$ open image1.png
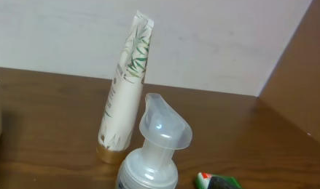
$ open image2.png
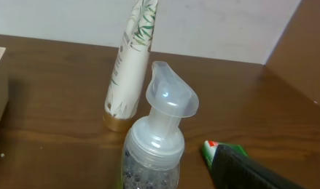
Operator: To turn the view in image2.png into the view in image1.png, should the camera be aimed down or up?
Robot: Up.
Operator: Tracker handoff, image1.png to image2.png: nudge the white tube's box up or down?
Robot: Up.
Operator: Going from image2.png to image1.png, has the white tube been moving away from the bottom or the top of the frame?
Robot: The top.
